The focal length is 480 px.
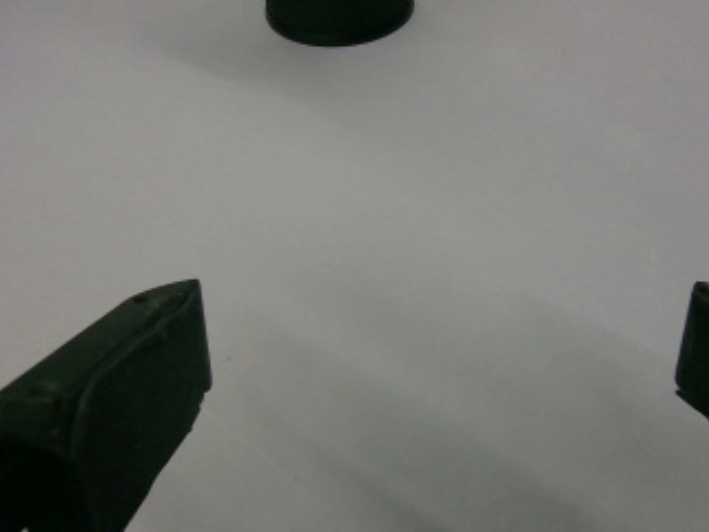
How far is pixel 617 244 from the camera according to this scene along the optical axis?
0.161m

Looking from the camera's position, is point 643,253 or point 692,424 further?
point 643,253

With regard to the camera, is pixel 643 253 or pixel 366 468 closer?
pixel 366 468

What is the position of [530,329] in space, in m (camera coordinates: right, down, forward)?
(0.055, 0.020, 0.146)

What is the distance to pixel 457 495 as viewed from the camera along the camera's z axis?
0.121 metres

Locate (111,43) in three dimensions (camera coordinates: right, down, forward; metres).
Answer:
(-0.128, -0.118, 0.267)

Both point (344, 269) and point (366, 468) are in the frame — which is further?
point (344, 269)

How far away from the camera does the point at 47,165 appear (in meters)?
0.211

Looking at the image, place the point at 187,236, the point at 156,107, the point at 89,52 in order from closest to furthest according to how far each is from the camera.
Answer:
the point at 187,236, the point at 156,107, the point at 89,52

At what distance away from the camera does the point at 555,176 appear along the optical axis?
0.598 feet

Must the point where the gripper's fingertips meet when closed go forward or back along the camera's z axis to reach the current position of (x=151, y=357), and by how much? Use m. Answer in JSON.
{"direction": "back", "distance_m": 0.040}

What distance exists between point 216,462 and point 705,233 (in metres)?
0.176

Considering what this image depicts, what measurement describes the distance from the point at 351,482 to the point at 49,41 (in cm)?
28.2

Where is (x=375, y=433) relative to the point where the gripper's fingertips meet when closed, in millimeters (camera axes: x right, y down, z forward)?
(-13, 40, 21)

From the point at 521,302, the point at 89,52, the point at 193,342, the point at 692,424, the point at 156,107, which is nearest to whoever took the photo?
the point at 193,342

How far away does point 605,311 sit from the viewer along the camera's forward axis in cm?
14.6

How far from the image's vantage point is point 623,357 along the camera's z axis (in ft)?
0.449

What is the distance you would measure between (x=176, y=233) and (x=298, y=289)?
0.054 metres

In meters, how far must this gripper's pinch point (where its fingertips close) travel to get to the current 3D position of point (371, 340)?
0.044

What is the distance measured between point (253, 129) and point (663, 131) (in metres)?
0.175

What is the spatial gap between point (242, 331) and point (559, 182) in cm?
12.8

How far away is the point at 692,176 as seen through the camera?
0.577 feet

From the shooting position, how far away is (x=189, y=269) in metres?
0.172

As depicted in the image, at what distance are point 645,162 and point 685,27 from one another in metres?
0.116

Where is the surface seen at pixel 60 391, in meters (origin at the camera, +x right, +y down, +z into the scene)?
(-0.033, 0.014, 0.057)

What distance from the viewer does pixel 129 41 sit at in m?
0.268

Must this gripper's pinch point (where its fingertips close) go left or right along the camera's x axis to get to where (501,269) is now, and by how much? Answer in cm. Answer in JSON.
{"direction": "right", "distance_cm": 3.1}
